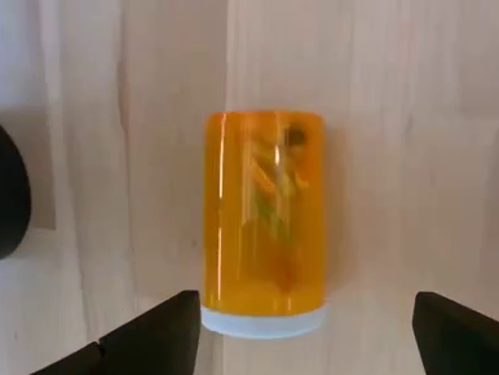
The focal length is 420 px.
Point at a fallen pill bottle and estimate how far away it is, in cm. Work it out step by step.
Location: (265, 223)
Edge pixels: (263, 110), (263, 338)
Size in the image = 338 − 110 = 228 px
Real size ≈ 6.5 cm
Depth = focal length × real size ÷ size in the image = 420 × 6.5 ÷ 228 = 12.0 cm
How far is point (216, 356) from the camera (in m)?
0.178
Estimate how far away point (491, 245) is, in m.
0.132
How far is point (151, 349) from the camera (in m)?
0.078
